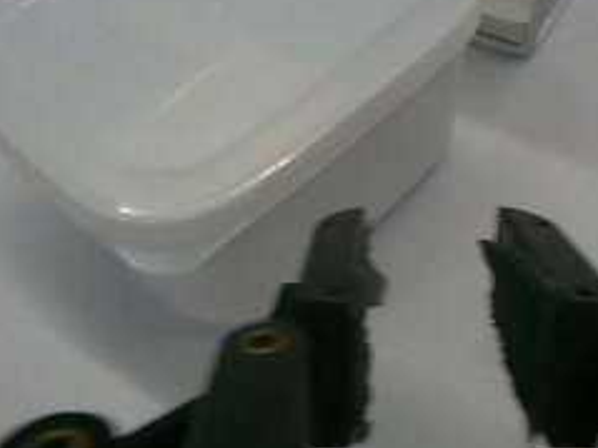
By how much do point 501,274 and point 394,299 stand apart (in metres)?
0.079

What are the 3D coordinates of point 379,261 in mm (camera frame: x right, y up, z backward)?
(26, -12, -174)

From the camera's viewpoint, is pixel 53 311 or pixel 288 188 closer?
pixel 288 188

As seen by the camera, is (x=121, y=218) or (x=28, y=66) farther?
(x=28, y=66)

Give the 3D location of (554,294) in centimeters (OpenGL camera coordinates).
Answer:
(3.5, -1.0, -7.0)

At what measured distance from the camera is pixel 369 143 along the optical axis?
145mm

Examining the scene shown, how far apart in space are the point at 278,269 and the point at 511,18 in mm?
147

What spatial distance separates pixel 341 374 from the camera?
0.251ft

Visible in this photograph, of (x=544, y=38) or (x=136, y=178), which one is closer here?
(x=136, y=178)

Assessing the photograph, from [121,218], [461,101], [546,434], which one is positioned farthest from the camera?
[461,101]

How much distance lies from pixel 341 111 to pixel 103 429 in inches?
3.19

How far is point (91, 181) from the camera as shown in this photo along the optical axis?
120 millimetres

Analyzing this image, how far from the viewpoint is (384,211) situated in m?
0.177

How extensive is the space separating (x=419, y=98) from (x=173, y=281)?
0.268ft

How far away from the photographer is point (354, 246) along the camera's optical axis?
0.090 m

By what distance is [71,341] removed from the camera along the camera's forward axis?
17.7 cm

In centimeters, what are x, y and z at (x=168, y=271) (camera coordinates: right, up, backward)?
(-2.8, -1.0, -12.5)

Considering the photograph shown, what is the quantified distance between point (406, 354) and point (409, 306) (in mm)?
15

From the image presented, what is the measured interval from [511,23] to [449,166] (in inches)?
2.76

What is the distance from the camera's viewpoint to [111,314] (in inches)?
7.08

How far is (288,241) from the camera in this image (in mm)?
135

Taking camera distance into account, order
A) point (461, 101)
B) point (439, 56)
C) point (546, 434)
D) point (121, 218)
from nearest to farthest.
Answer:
point (546, 434) → point (121, 218) → point (439, 56) → point (461, 101)

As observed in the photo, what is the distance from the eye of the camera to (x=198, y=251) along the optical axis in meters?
0.118
